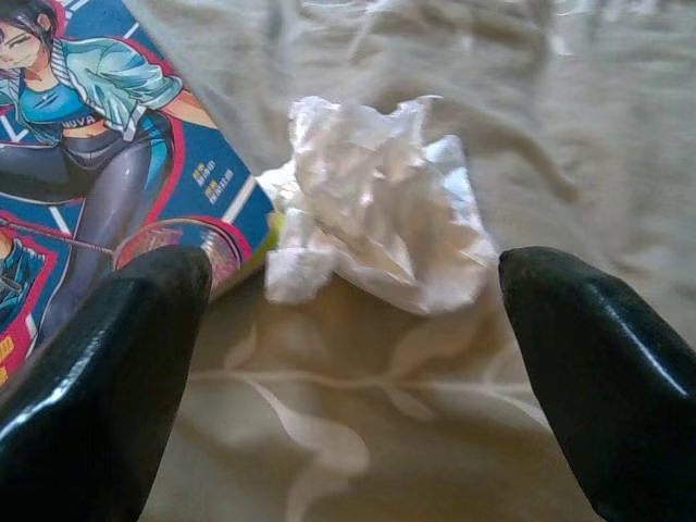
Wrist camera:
what is distance of point (158, 94) to the camera
Use a full sentence. Point (158, 94) sits 190 mm from the camera.
what is distance of point (331, 320) to the camera
Use a full sentence. Point (331, 320) sits 166 mm from the camera.
what is distance of point (399, 141) to the camera
Use a full sentence. Point (399, 141) sits 147 mm from the camera.
